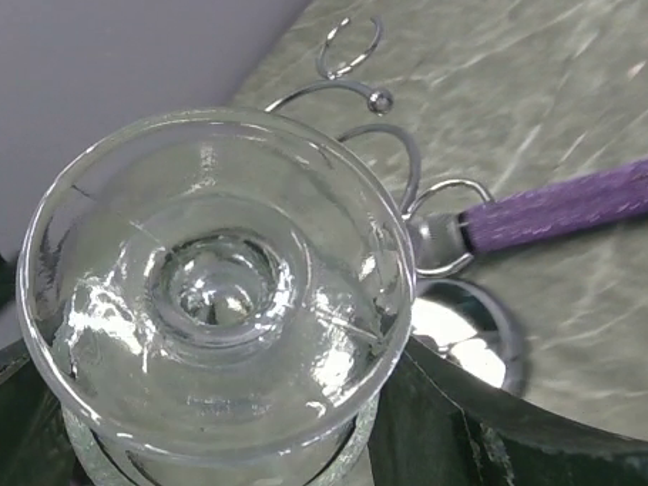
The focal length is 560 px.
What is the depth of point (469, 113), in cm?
57.5
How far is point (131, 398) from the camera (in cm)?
9.3
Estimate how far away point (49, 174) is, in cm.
82.6
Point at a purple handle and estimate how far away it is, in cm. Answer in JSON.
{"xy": [641, 187], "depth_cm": 40.4}
